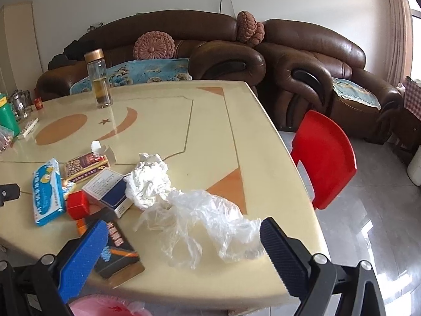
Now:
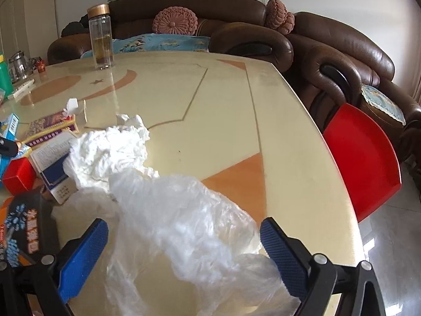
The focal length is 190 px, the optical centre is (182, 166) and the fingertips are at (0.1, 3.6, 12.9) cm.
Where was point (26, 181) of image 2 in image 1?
[86, 207]
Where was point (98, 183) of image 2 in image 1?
[146, 200]
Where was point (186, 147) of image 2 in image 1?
[191, 170]
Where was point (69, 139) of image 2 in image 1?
[112, 175]
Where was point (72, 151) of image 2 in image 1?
[131, 185]
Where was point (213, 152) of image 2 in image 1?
[209, 172]
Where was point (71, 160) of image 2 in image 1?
[132, 189]
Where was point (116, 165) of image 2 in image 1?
[157, 188]
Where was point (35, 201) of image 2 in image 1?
[109, 217]
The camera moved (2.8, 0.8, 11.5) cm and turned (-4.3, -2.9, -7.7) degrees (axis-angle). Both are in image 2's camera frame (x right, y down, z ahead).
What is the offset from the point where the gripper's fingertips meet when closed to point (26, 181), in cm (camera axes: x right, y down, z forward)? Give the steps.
In image 1: (86, 207)
Lens distortion: too large to triangulate
Depth ≈ 14.8 cm
Right of the camera ≈ -16.3 cm
Down from the camera ≈ 1.6 cm
From the fingertips = (right, down, depth) - fingertips = (-16.3, 1.6, 14.8) - (0.1, 3.6, 12.9) = (-16.4, -2.0, 1.9) cm
Between the fingers? no
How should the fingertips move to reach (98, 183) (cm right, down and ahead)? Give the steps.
In image 1: (146, 200)
Lens distortion: too large to triangulate
Depth ≈ 13.5 cm
Right of the camera ≈ -6.5 cm
Down from the camera ≈ 1.3 cm
From the fingertips = (right, down, depth) - fingertips = (-6.5, 1.3, 13.5) - (0.1, 3.6, 12.9) = (-6.6, -2.3, 0.6) cm
Between the fingers? no
